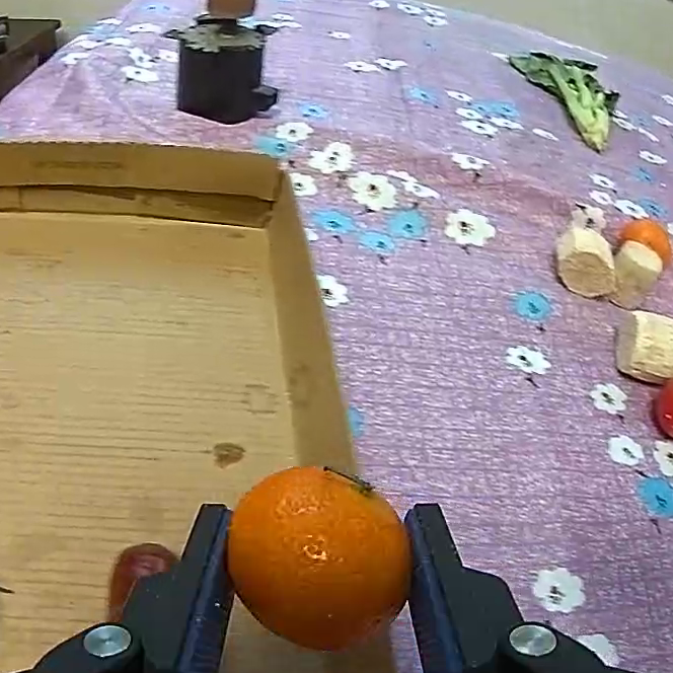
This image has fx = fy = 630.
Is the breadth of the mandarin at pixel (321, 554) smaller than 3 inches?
yes
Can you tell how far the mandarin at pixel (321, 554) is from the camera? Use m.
0.099 meters
